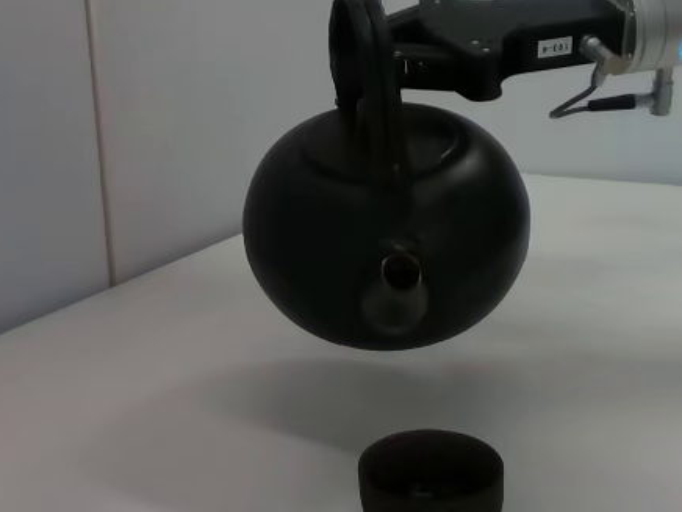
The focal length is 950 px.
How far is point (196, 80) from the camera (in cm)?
71.9
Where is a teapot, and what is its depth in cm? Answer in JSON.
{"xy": [385, 224], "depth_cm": 36.7}
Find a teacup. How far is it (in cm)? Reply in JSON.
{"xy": [430, 475], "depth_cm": 35.2}
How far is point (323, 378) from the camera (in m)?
0.484
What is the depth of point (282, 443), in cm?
41.9
